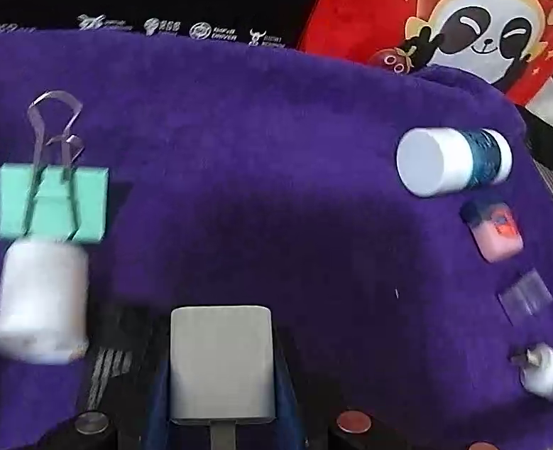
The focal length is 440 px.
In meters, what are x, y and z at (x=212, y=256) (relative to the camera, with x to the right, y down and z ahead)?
(-0.025, 0.012, 0.170)

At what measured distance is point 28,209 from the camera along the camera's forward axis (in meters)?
0.14

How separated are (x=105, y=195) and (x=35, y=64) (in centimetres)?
7.5

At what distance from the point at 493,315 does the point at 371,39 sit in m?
0.17

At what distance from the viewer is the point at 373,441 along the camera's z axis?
75 millimetres

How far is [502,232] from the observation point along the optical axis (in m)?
0.22

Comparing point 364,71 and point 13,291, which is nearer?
point 13,291

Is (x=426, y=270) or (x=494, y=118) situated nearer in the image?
(x=426, y=270)

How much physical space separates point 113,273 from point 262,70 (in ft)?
0.40

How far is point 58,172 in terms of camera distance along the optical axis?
0.14 m

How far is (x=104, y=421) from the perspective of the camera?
7.5 centimetres

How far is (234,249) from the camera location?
0.17 meters

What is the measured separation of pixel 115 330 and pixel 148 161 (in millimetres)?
83

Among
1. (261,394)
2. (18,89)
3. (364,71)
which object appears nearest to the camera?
(261,394)

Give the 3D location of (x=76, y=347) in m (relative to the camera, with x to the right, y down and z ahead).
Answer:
(-0.060, 0.038, 0.119)

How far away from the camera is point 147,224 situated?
0.17 meters

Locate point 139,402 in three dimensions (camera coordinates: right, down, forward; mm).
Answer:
(-28, 37, 83)

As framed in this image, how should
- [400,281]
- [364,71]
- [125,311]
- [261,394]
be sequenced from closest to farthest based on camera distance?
[261,394], [125,311], [400,281], [364,71]

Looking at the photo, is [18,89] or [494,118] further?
[494,118]

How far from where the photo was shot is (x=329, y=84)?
22.5cm

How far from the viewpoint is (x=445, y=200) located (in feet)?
0.80

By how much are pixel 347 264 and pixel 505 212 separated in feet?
0.36

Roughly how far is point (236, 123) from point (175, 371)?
14.3 centimetres
